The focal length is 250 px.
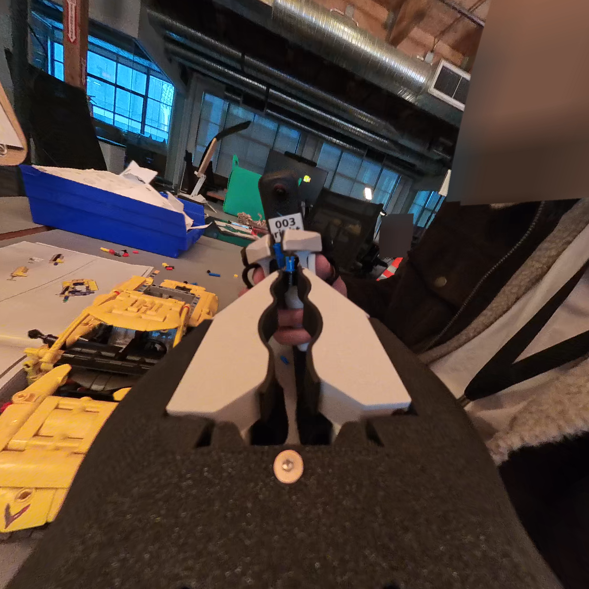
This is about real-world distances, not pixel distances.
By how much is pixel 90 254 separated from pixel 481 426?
2.034ft

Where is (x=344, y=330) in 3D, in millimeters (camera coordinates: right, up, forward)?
(18, -13, 90)

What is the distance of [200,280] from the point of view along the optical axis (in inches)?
18.91

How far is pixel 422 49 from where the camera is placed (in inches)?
133.24

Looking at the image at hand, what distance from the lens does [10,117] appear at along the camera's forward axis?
356 mm

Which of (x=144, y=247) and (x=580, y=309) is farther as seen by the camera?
(x=144, y=247)

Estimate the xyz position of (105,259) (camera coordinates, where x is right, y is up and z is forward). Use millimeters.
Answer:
(-334, 63, 438)

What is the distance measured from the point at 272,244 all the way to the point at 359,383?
0.105 meters

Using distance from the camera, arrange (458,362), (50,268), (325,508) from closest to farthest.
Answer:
(325,508)
(458,362)
(50,268)

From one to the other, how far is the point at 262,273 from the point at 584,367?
9.17 inches

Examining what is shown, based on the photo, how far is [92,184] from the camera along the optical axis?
51.6 centimetres

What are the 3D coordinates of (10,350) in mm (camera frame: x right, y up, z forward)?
(-221, -44, 192)

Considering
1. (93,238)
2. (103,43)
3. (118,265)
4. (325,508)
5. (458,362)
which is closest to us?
(325,508)

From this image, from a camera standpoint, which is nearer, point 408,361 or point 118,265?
point 408,361

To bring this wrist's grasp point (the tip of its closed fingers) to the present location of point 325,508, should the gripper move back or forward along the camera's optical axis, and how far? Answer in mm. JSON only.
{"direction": "back", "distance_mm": 109}

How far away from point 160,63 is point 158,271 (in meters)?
6.609

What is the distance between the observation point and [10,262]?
1.100 ft

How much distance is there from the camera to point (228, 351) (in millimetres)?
81

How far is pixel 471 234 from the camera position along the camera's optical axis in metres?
0.295

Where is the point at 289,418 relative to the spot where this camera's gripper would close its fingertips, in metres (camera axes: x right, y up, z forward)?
(-0.005, -0.140, 0.098)

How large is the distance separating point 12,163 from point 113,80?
700.3cm

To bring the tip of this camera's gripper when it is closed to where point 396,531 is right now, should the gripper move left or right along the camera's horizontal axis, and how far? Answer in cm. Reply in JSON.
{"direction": "right", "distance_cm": 1.7}

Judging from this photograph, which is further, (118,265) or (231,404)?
(118,265)

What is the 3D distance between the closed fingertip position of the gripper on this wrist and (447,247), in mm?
264

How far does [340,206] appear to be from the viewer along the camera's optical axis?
143.2 centimetres

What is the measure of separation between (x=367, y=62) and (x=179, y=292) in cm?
400.2

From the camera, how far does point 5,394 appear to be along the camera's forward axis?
17.2cm
